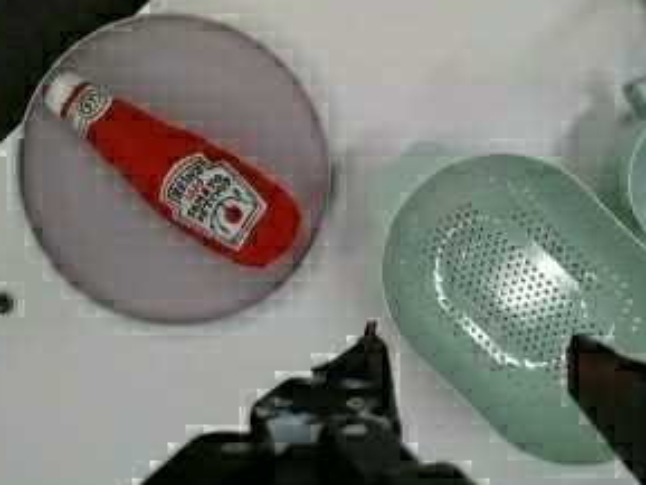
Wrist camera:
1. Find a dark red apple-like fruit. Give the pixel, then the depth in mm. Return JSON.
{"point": null, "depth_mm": null}
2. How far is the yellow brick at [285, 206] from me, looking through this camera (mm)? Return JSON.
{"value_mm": null}
3. I'd like the distance from the camera to the strainer at [533, 298]. Measure in mm. Return JSON.
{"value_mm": 530}
4. Less than 400 millimetres between the lens and point [571, 477]? Return JSON.
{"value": false}
